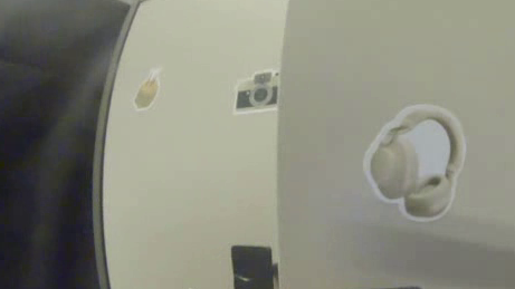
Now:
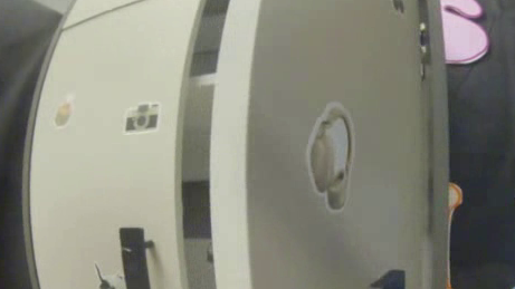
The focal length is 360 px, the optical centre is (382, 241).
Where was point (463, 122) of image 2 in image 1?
out of view
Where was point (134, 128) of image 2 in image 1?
[250, 105]
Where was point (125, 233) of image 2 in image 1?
[242, 254]
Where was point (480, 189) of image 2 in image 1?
out of view
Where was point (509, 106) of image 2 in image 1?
out of view
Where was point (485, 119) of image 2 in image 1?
out of view
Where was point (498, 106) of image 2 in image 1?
out of view
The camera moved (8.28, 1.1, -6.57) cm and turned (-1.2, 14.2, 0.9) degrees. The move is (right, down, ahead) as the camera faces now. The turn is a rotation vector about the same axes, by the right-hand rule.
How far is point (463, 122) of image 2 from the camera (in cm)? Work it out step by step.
Match in image 1: out of view, so can't triangulate
Estimated depth: about 49.0 cm
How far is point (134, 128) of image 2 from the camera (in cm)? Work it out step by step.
Match in image 1: (250, 105)
Lens distortion: too large to triangulate
Estimated depth: about 23.5 cm
